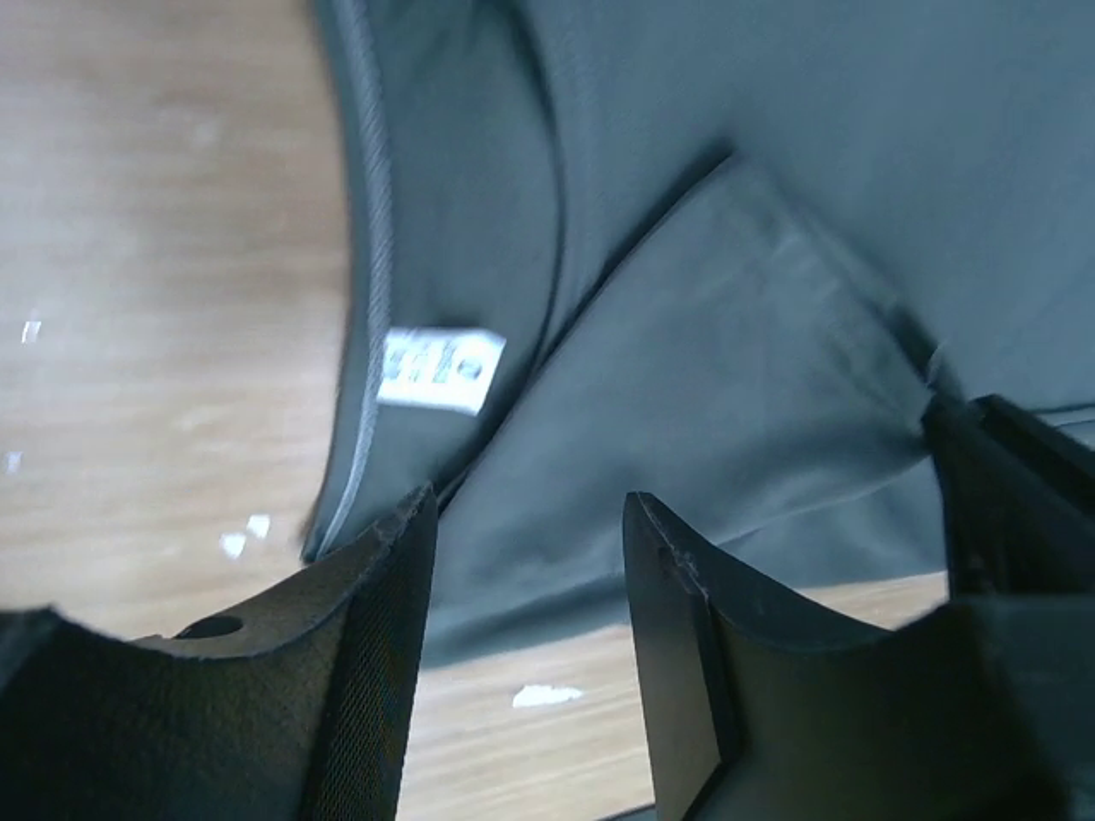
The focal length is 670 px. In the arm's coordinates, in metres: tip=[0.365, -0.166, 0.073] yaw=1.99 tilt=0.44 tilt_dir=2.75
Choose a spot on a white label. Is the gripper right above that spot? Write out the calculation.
White label: pixel (435, 368)
Where the gripper would land: (475, 383)
Gap right in the image ≈ -0.011 m
Gap up in the image ≈ 0.006 m
Image right, in the arm's axes = (cos(yaw), sin(yaw)) = (cos(1.99), sin(1.99)) = (-0.407, 0.913)
Image up, in the arm's axes = (-sin(yaw), cos(yaw)) = (-0.913, -0.407)
Move = gap right × image right + gap up × image up = -0.011 × (-0.407, 0.913) + 0.006 × (-0.913, -0.407) = (-0.001, -0.012) m
Target = tip + move = (0.365, -0.166) + (-0.001, -0.012) = (0.364, -0.178) m
Distance to move = √((-0.001)² + (-0.012)²) = 0.012 m
Lined up (within 0.02 m)? 0.012 < 0.02, so yes
